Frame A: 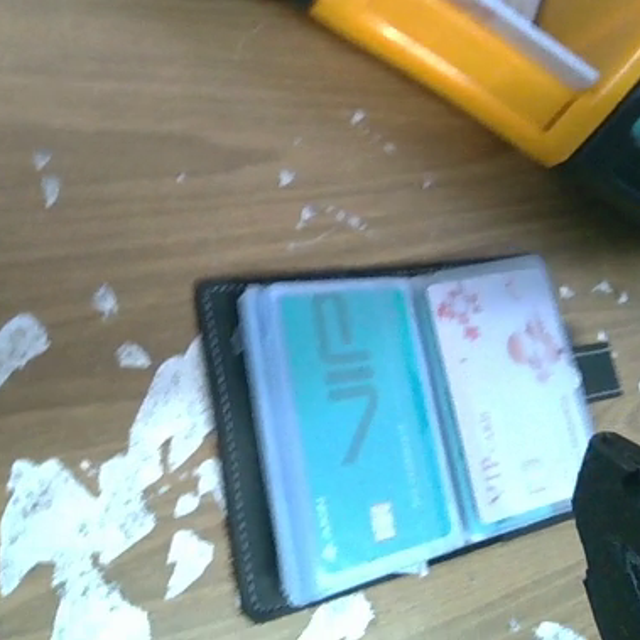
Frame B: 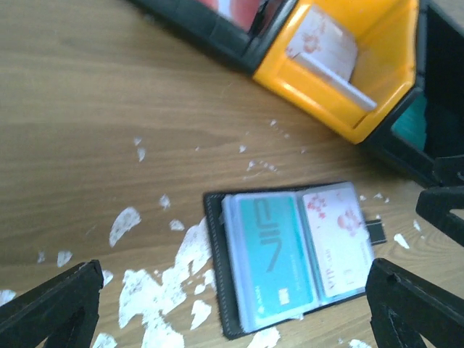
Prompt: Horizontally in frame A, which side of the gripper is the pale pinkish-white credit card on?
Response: Right

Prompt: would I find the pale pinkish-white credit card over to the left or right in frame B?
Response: Right

